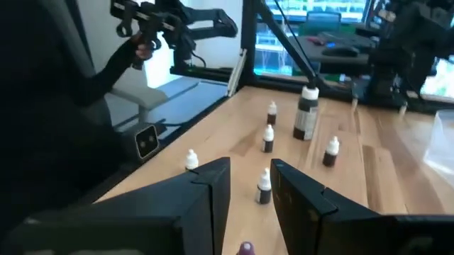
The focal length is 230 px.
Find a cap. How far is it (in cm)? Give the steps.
Location: (262, 181)
Edges: (264, 171), (264, 190)
Apparent span = 190 - 171 = 19 px
True span ≈ 2.3 cm
Distance = focal length · true span / apparent span = 230 · 2.3 / 19 = 27.8 cm
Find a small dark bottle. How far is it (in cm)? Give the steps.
Location: (331, 151)
Edges: (327, 165), (336, 136)
Apparent span = √((336 - 327)² + (165 - 136)²) = 30 px
True span ≈ 4.8 cm
Distance = focal length · true span / apparent span = 230 · 4.8 / 30 = 36.8 cm
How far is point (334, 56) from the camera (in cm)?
81.2
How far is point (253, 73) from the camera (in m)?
0.689
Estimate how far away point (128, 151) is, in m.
0.342
